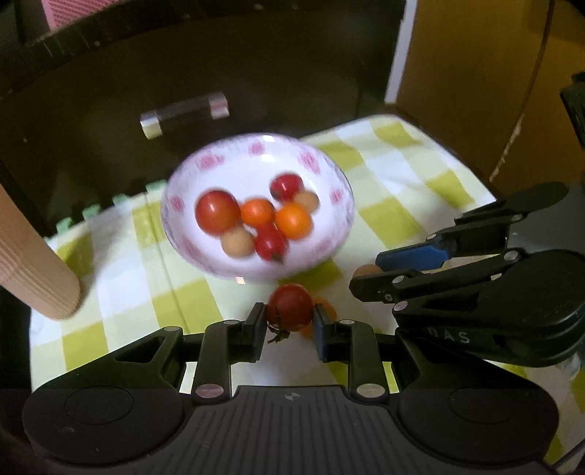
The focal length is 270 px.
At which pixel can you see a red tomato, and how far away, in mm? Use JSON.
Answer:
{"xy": [290, 306], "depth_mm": 148}

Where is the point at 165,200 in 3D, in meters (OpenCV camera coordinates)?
(-0.123, -0.046, 0.243)

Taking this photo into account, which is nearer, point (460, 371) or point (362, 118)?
point (460, 371)

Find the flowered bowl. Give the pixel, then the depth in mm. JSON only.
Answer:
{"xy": [256, 267], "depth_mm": 234}

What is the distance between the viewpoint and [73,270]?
229mm

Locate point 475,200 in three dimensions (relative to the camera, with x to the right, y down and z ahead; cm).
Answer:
(24.9, -6.4, 30.7)

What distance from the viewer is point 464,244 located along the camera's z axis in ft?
0.49

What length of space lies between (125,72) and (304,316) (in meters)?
0.27

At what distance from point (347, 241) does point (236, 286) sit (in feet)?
0.39

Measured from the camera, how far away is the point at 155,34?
0.17 meters

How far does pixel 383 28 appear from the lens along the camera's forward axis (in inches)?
9.68

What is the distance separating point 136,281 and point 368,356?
23.2cm

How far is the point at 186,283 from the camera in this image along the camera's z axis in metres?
0.24

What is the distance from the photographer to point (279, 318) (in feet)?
0.49

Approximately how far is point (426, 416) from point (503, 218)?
0.450 feet

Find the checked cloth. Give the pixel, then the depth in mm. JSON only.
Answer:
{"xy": [384, 172], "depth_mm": 325}

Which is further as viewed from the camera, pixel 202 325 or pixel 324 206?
pixel 324 206

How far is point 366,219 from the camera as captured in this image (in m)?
0.29

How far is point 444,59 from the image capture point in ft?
1.91

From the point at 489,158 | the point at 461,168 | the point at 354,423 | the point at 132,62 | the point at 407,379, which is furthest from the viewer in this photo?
the point at 489,158
